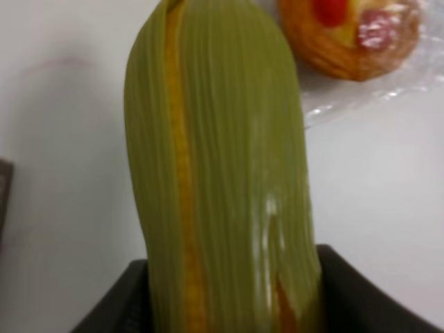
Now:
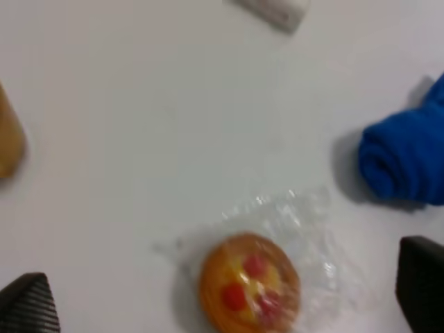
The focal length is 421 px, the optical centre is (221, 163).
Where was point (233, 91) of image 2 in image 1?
out of view
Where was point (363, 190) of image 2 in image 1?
out of view
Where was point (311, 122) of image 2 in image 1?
out of view
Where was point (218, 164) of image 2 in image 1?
out of view
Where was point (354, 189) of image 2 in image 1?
out of view
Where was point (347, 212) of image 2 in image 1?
out of view
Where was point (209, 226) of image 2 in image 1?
out of view
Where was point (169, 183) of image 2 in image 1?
out of view
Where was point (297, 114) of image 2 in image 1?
out of view
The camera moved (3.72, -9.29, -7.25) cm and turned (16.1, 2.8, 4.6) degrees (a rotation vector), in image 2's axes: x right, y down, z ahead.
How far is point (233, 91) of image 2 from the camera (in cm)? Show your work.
Match in image 1: out of view, so can't triangulate
Depth by eye ≈ 38.0 cm
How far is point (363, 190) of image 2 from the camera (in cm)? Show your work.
Match in image 1: out of view, so can't triangulate
Depth by eye ≈ 37.6 cm
